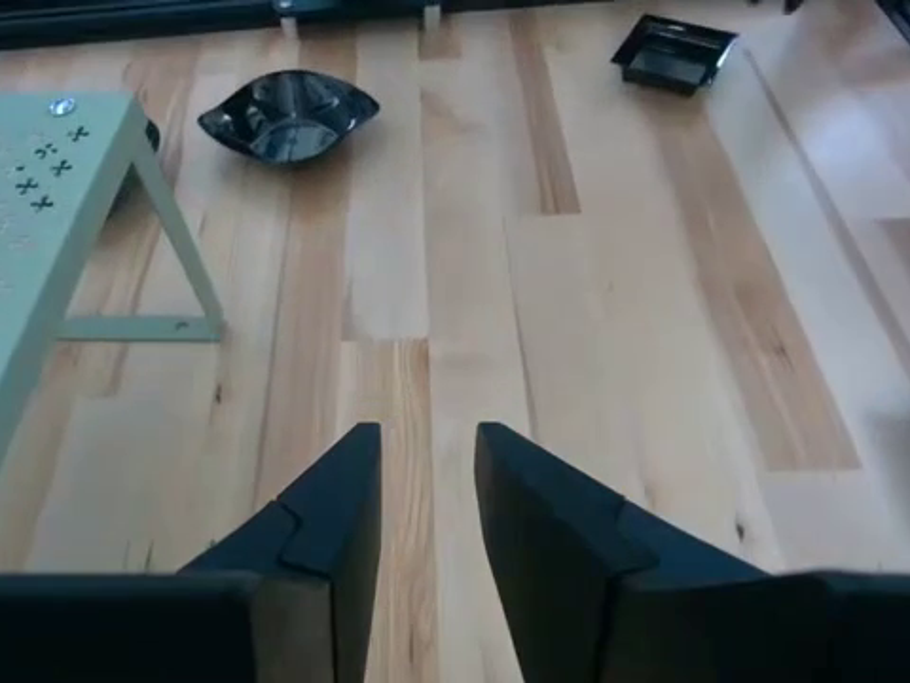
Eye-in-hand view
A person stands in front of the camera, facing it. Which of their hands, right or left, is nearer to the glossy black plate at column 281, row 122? right
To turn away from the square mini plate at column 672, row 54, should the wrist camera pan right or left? left
